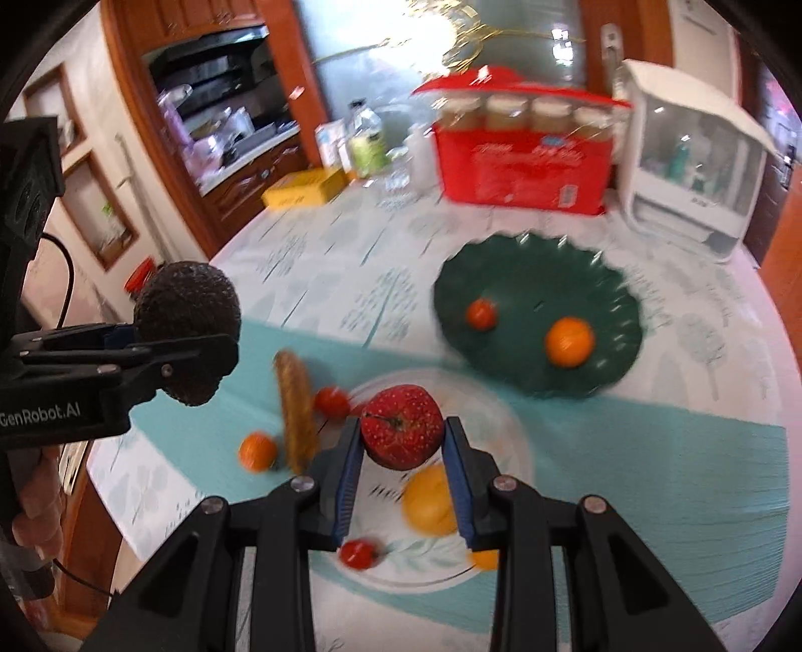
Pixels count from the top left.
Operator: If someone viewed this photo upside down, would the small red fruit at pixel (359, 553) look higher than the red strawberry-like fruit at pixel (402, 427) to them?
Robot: yes
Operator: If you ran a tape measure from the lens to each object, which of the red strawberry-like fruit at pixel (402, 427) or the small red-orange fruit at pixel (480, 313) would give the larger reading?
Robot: the small red-orange fruit
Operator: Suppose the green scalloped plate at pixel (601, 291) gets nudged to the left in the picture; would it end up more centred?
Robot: yes
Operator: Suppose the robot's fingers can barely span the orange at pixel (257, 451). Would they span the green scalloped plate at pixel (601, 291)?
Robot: no
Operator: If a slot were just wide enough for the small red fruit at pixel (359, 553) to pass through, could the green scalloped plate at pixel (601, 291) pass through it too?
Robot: no
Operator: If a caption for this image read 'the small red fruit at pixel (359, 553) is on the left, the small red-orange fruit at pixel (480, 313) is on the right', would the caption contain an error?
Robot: no
